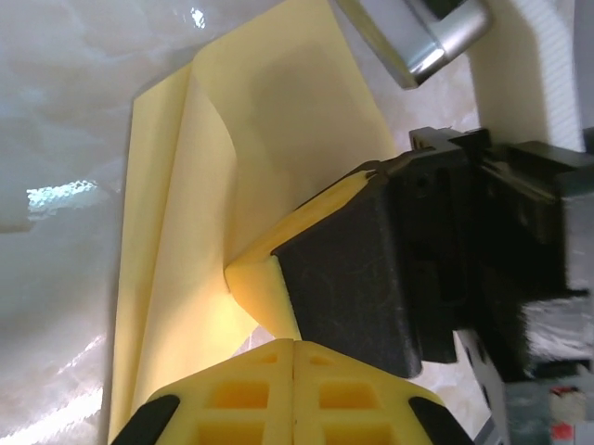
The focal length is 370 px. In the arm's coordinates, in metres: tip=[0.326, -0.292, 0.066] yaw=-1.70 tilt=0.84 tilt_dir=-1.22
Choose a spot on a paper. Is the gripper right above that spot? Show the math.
Paper: at (176, 232)
Where the gripper would land: (192, 310)
Gap right in the image ~ -0.005 m
Gap up in the image ~ 0.029 m
Image right, in the arm's axes = (cos(yaw), sin(yaw)) = (cos(-1.70), sin(-1.70)) = (-0.129, -0.992)
Image up, in the arm's axes = (-sin(yaw), cos(yaw)) = (0.992, -0.129)
Move = gap right * image right + gap up * image up = -0.005 * (-0.129, -0.992) + 0.029 * (0.992, -0.129) = (0.029, 0.001) m
Goal = tip + move = (0.326, -0.292) + (0.029, 0.001) = (0.355, -0.291) m
Distance to move = sqrt(0.029**2 + 0.001**2) = 0.029 m
Lined up (within 0.02 m)? 0.029 >= 0.02, so no
